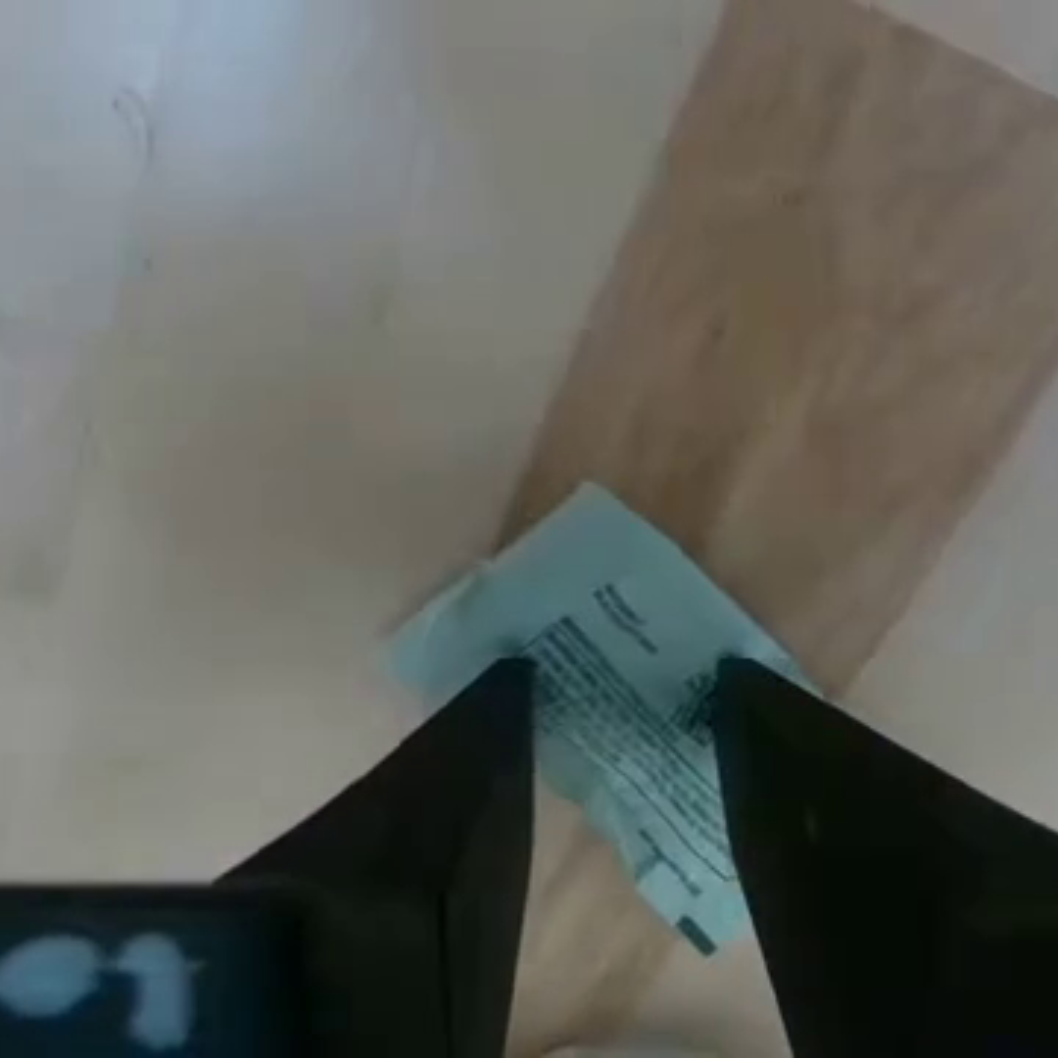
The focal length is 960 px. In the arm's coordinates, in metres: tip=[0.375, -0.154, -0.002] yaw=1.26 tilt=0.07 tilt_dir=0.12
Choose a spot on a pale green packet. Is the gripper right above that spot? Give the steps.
Pale green packet: pixel (589, 601)
Spot straight below the gripper: (633, 694)
Gap right in the picture ≈ -0.005 m
Gap up in the picture ≈ 0.013 m
Picture right, in the arm's axes = (cos(yaw), sin(yaw)) = (cos(1.26), sin(1.26)) = (0.306, 0.952)
Picture up, in the arm's axes = (-sin(yaw), cos(yaw)) = (-0.952, 0.306)
Move = gap right · picture right + gap up · picture up = -0.005 · (0.306, 0.952) + 0.013 · (-0.952, 0.306) = (-0.014, -0.001) m
Target = tip + move = (0.375, -0.154) + (-0.014, -0.001) = (0.361, -0.155) m
Distance to move = √((-0.014)² + (-0.001)²) = 0.014 m
Lined up (within 0.02 m)? 0.014 < 0.02, so yes
